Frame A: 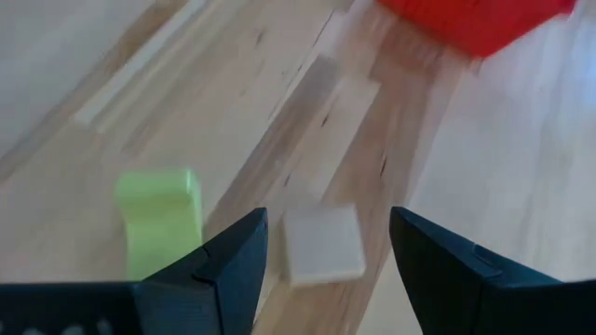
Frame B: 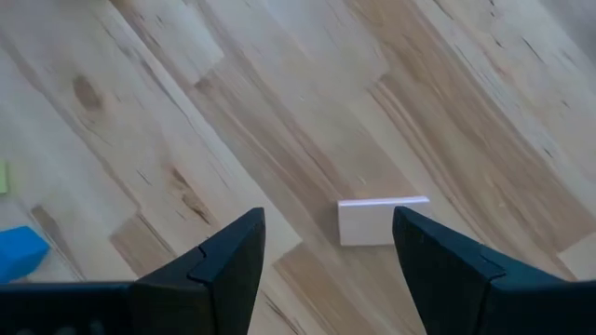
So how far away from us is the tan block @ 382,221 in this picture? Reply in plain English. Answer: The tan block @ 382,221 sits about 211 mm away.
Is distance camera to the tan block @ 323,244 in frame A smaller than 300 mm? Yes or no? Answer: yes
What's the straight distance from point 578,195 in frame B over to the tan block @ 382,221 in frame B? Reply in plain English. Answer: Just about 131 mm.
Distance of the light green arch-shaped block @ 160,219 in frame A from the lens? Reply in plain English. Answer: Its depth is about 125 mm.
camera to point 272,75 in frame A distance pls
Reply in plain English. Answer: Roughly 181 mm.
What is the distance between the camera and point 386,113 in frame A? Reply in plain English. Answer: Its depth is about 185 mm.
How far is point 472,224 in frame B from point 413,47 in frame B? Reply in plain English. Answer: Close to 130 mm.
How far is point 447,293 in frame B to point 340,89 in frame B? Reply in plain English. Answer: It's about 167 mm.
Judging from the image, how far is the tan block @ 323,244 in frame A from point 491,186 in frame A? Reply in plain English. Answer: 109 mm
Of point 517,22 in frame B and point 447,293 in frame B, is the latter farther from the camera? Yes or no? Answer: no
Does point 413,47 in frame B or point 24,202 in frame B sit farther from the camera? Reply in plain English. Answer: The farther one is point 24,202 in frame B.
